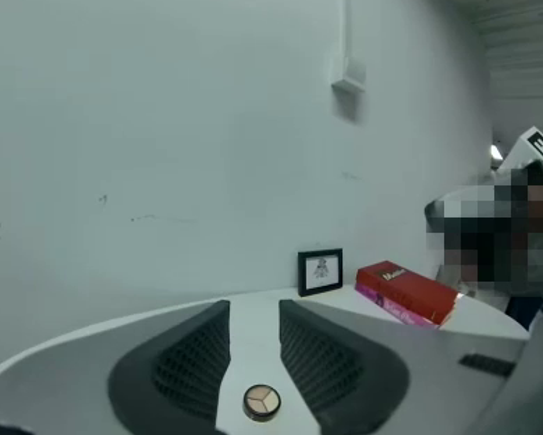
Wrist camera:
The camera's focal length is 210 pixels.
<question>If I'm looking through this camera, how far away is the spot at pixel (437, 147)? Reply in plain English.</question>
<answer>Around 80.3 centimetres.</answer>
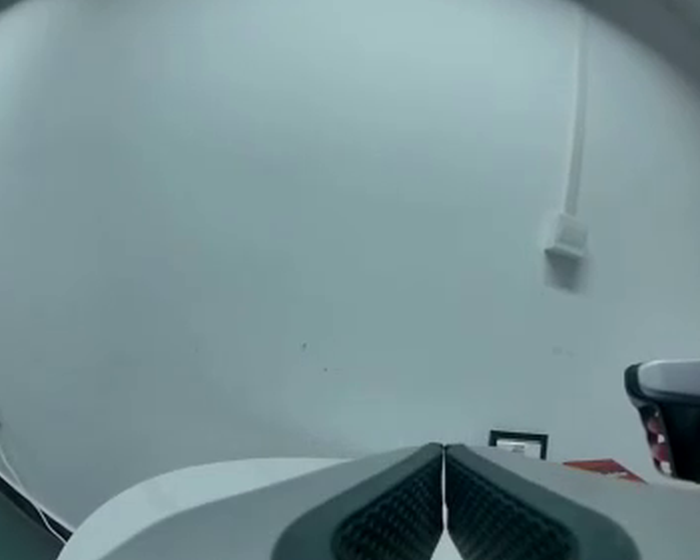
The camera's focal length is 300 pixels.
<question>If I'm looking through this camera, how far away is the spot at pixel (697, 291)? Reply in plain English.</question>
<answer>Around 51.6 centimetres.</answer>
